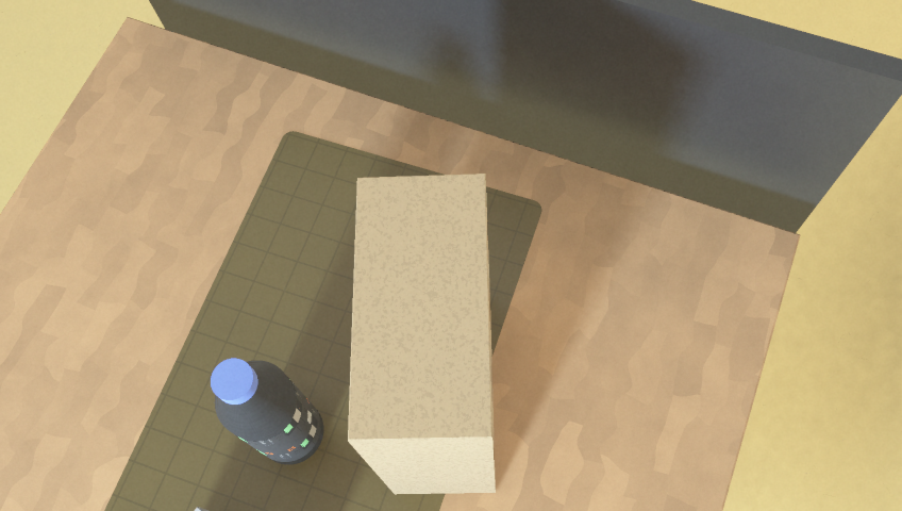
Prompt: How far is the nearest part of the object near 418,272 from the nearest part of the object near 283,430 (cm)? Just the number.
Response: 6

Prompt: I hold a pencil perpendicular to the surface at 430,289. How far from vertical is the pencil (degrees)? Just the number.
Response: 0

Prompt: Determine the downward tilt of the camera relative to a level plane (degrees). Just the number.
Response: 67

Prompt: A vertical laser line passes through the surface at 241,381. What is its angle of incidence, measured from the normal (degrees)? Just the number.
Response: 0

